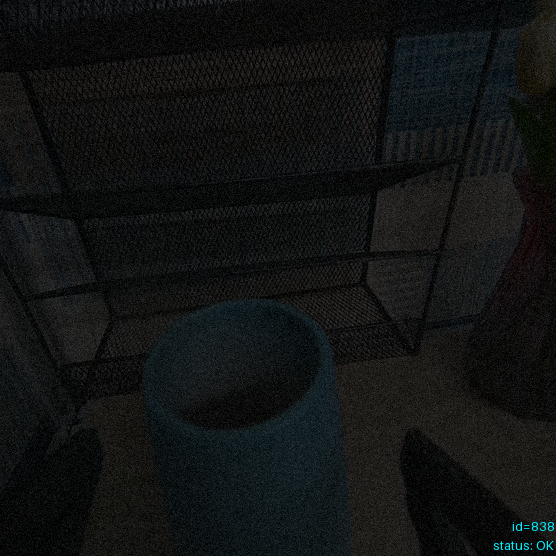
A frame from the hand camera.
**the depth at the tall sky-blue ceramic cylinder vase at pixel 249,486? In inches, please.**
Roughly 3.6 inches.

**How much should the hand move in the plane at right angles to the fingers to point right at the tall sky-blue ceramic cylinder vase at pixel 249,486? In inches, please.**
Translate 0.0 inches to the right and 0.3 inches down.

